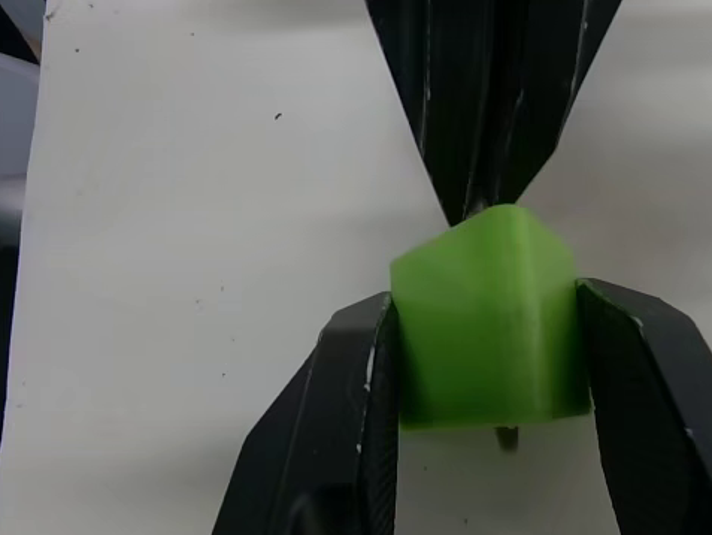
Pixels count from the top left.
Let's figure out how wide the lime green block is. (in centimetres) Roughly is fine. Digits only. 3
